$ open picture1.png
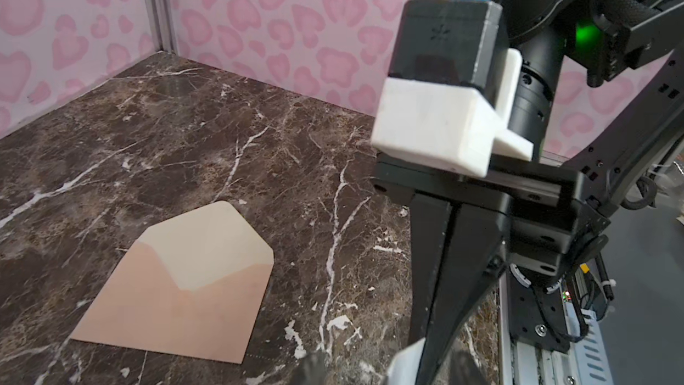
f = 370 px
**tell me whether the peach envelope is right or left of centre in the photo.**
left

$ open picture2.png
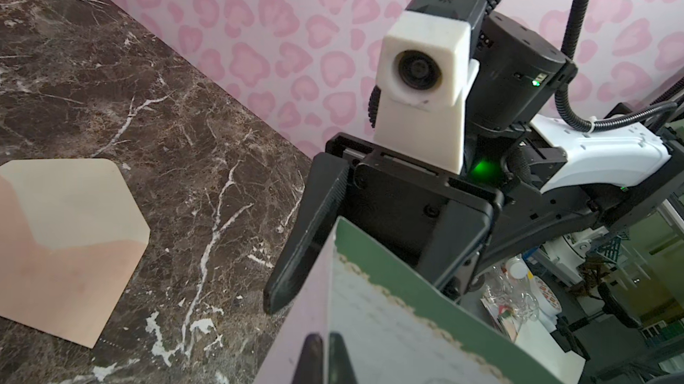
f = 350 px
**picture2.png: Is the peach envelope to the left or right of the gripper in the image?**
left

